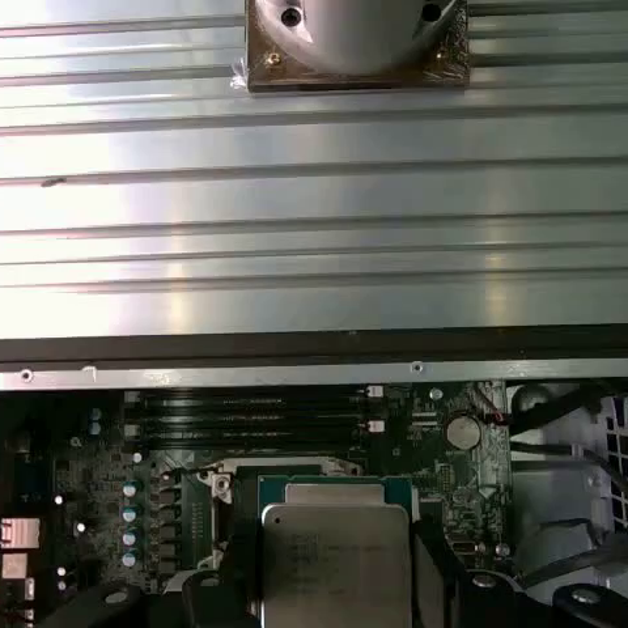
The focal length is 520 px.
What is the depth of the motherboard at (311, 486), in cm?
32.4
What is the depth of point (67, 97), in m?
0.384
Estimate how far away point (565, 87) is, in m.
0.372
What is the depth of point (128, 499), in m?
0.323
